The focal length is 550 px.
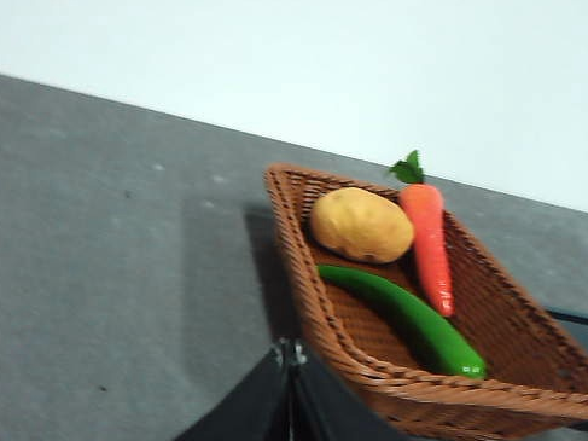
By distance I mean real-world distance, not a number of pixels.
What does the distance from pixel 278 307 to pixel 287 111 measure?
0.422 m

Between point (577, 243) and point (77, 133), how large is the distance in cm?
68.6

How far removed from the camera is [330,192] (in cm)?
48.8

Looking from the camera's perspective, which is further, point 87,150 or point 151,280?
point 87,150

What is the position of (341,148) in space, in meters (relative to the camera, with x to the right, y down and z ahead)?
(0.069, -0.107, 0.814)

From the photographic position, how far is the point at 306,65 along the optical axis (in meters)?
0.744

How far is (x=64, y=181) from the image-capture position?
0.474m

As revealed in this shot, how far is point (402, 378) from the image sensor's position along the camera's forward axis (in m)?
0.269

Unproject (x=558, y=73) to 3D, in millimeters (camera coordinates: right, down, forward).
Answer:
(386, -214, 819)

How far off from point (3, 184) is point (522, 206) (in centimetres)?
75.0

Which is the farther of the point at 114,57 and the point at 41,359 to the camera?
the point at 114,57

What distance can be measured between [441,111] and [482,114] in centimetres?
6.6

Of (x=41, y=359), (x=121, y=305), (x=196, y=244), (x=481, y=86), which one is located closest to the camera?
(x=41, y=359)

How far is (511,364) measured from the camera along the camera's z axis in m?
0.384

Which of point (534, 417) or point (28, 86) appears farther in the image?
point (28, 86)

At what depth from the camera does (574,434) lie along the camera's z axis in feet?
1.246

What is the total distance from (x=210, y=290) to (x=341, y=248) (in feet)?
0.433

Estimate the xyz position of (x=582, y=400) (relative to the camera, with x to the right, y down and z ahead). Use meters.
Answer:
(0.159, 0.100, 0.301)

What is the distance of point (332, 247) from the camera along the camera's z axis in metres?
0.481

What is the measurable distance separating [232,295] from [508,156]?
0.632 metres

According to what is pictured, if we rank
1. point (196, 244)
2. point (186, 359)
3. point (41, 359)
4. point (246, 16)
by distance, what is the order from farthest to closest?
1. point (246, 16)
2. point (196, 244)
3. point (186, 359)
4. point (41, 359)

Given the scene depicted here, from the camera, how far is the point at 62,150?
1.737 feet

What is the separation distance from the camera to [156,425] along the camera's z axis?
0.904ft
